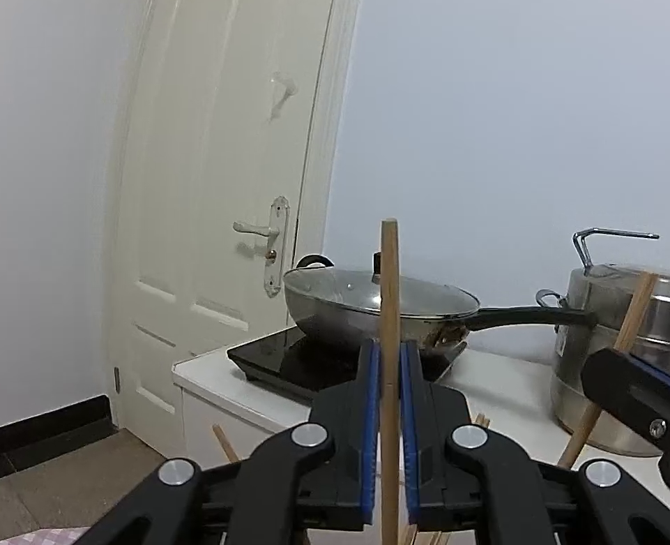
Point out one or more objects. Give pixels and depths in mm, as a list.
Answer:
- cream door (240, 149): 1128 mm

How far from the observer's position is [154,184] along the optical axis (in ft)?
4.350

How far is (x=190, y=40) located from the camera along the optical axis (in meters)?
1.215

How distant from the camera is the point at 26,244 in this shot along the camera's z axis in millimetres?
1226

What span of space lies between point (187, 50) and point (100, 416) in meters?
1.457

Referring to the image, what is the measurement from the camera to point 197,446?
596mm

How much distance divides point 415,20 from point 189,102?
0.740 meters

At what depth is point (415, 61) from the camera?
0.869 meters

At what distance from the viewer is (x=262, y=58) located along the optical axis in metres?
1.072

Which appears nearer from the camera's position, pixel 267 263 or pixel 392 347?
pixel 392 347

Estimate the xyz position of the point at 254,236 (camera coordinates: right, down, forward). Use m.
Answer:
(-0.213, -0.094, 1.126)

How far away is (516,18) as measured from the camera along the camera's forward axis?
0.747m

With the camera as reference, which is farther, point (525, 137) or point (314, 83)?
point (314, 83)

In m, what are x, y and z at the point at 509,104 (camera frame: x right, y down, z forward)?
(0.352, -0.343, 0.782)

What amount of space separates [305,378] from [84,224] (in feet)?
4.219

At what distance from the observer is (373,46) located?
0.915m

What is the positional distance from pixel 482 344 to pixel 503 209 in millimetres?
286

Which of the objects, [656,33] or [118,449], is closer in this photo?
[656,33]
